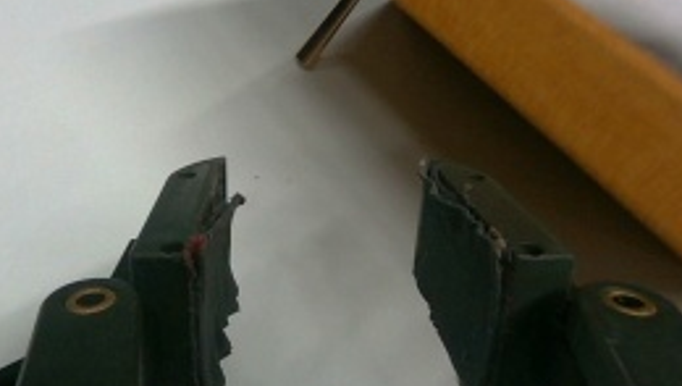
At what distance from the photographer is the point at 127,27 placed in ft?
0.661

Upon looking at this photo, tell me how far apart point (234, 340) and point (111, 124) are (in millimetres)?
80

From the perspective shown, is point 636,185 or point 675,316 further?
point 636,185

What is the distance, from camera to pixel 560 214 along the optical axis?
7.95 inches

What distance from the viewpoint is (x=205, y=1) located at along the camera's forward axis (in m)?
0.222

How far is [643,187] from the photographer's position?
0.111 m

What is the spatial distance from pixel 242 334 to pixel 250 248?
0.026 metres

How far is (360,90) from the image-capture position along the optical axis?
214mm

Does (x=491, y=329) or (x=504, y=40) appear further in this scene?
(x=504, y=40)

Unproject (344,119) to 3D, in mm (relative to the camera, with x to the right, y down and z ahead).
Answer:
(1, -26, 203)

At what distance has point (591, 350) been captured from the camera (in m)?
0.069

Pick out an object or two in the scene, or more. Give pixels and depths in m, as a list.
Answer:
- thin metal strut (334,24): 0.213 m

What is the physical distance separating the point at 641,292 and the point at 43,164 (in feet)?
0.491

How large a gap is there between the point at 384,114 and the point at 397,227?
49 millimetres

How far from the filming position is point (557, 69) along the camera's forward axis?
0.116 metres

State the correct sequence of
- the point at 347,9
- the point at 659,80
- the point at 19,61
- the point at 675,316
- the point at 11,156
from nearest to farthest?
the point at 675,316 → the point at 659,80 → the point at 11,156 → the point at 19,61 → the point at 347,9

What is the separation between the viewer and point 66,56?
0.185 m

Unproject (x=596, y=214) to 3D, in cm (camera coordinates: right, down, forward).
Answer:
(8.6, 0.7, 20.7)
